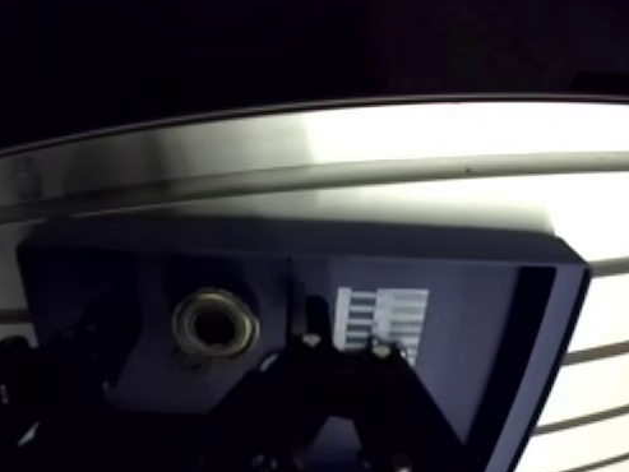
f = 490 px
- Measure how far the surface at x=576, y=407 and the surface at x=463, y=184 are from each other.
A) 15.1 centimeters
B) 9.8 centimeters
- A
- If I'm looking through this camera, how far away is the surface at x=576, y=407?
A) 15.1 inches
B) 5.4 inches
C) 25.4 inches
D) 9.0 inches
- D
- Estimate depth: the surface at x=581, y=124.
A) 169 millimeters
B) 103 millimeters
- A
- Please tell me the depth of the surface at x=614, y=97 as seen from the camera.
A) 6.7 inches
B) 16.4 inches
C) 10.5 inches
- A
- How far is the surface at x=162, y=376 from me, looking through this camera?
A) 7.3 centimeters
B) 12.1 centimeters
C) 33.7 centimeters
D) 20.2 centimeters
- D
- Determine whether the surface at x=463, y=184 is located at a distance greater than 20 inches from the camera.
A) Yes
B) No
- B
